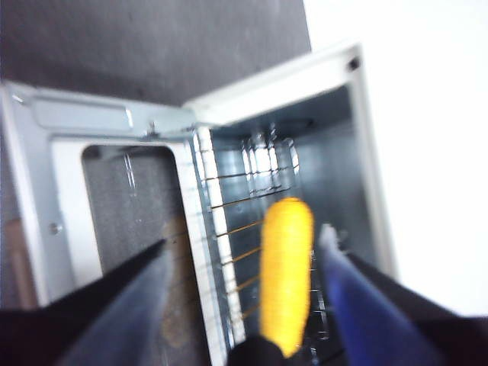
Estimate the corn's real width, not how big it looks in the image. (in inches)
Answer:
1.8 inches
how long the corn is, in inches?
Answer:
5.1 inches
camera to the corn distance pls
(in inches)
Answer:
11.6 inches
